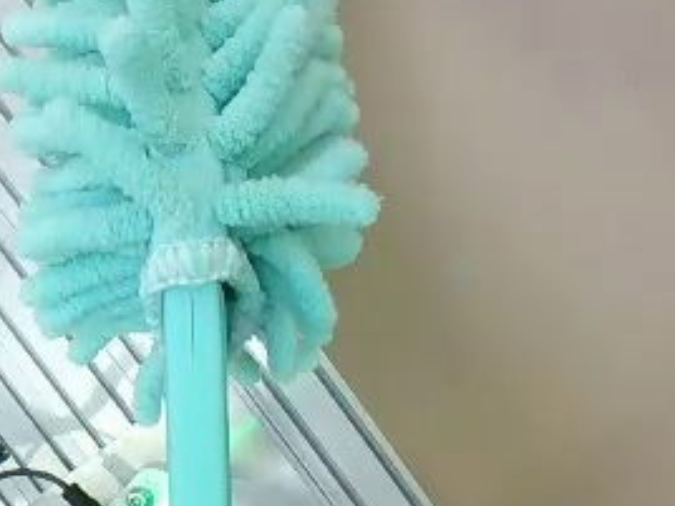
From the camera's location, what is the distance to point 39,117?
13.8 centimetres

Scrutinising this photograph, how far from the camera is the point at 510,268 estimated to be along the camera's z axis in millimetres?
386

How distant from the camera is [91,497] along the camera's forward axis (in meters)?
0.56

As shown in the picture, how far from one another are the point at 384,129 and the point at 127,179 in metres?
0.26

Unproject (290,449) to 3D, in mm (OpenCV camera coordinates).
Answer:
(-27, 120, 551)

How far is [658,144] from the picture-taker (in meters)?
0.37

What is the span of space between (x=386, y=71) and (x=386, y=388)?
13.7 centimetres

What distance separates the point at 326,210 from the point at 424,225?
252 millimetres

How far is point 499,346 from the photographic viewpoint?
39.0 centimetres

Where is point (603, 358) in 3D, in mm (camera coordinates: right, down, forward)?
(117, 43, 385)

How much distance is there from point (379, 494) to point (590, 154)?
0.882 ft

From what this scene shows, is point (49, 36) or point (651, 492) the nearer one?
point (49, 36)

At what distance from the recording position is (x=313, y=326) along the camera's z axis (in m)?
0.15

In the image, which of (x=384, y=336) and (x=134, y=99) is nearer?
(x=134, y=99)

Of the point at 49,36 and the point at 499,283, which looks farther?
the point at 499,283

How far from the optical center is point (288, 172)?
0.15 m

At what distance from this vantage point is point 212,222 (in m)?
0.13
